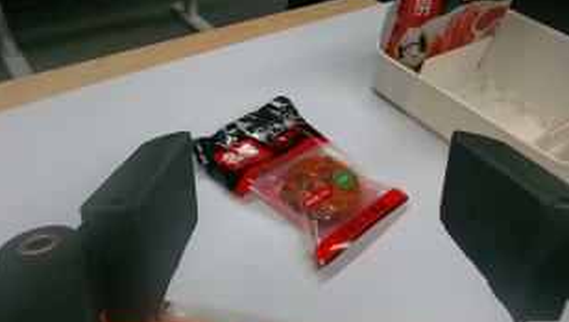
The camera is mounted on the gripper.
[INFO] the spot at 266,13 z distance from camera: 83.6 inches
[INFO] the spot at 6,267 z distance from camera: 2.6 inches
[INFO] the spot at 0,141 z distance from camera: 13.2 inches
